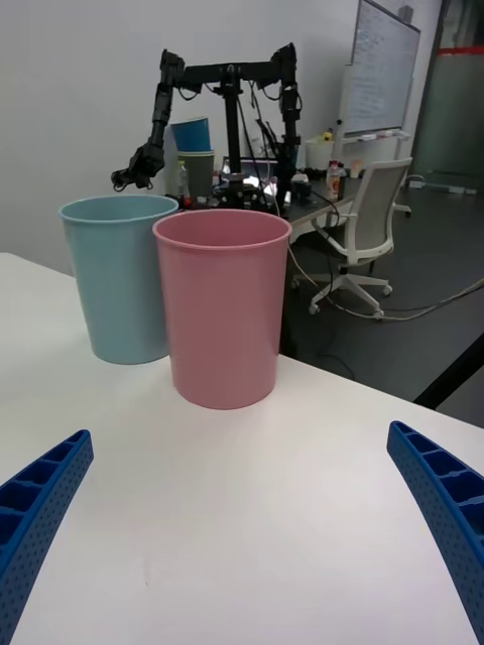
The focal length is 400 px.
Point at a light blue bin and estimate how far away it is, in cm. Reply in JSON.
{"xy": [113, 254], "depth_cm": 51.3}
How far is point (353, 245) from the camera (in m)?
2.32
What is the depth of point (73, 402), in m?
0.53
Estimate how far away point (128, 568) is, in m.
0.34
